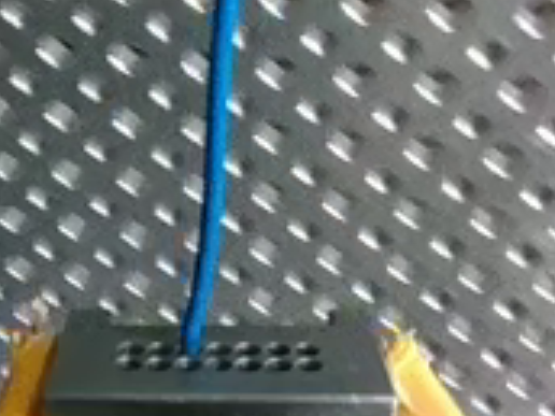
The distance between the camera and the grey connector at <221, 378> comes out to 11.4 centimeters.
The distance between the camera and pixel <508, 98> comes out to 24.6 centimeters.
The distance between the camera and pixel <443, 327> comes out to 29.2 centimeters.
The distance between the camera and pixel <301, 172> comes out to 26.9 centimeters.
